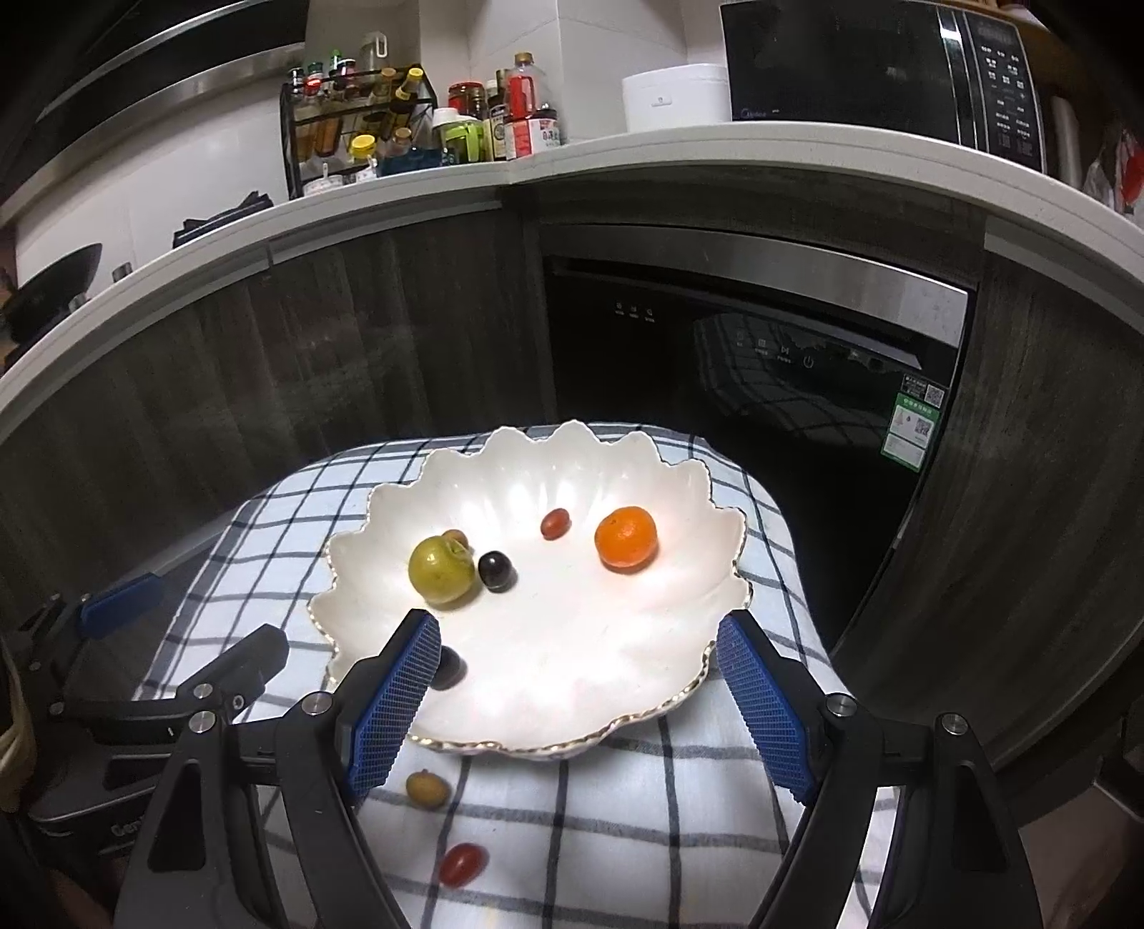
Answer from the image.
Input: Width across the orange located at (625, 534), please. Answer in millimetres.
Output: Around 45 millimetres across.
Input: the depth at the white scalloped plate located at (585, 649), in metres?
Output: Approximately 0.271 metres.
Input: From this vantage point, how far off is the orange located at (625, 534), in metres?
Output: It's about 0.308 metres away.
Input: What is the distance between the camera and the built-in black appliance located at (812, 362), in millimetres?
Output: Estimated at 374 millimetres.
